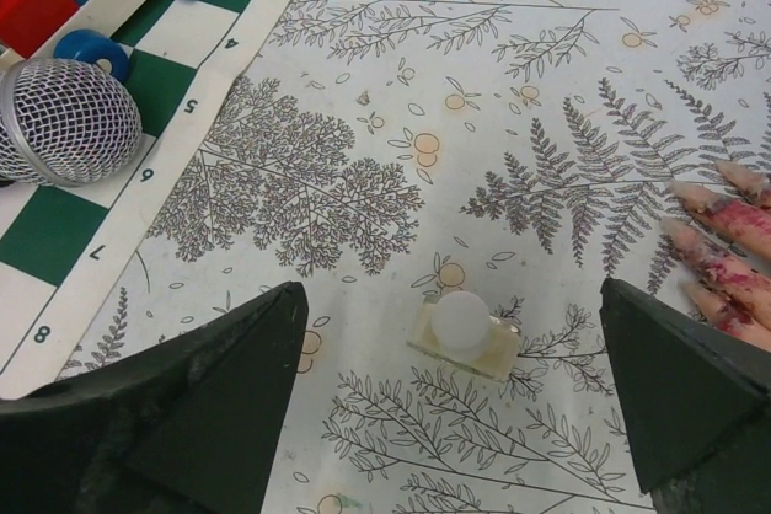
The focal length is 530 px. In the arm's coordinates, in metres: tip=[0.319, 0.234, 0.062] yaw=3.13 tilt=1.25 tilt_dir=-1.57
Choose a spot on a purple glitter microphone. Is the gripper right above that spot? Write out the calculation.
Purple glitter microphone: at (41, 129)
Spot straight below the gripper: (457, 322)
Error right in the image ≈ -0.149 m
Error up in the image ≈ 0.066 m
Image right, in the arm's axes = (cos(yaw), sin(yaw)) = (cos(3.13), sin(3.13)) = (-1.000, 0.012)
Image up, in the arm's axes = (-sin(yaw), cos(yaw)) = (-0.012, -1.000)
Move = error right × image right + error up × image up = -0.149 × (-1.000, 0.012) + 0.066 × (-0.012, -1.000) = (0.148, -0.068) m
New position = tip + move = (0.319, 0.234) + (0.148, -0.068) = (0.467, 0.166) m
Distance to move = √(0.148² + (-0.068)²) = 0.163 m
Lined up (within 0.02 m)? 0.163 ≥ 0.02, so no
